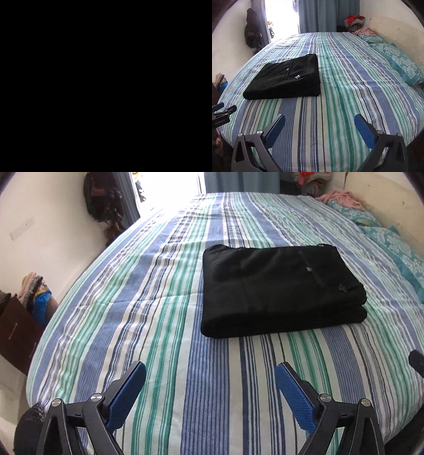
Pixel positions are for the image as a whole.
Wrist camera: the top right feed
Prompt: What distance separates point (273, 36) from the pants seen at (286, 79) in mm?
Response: 3206 mm

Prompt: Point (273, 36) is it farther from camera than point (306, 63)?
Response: yes

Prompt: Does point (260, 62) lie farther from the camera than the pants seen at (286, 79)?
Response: yes

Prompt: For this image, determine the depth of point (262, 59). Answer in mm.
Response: 547 mm

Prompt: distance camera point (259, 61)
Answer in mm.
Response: 520 mm

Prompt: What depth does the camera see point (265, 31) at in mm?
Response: 1574 mm

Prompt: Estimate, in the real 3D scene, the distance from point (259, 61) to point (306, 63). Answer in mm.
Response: 532 mm

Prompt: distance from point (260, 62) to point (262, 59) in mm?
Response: 53 mm

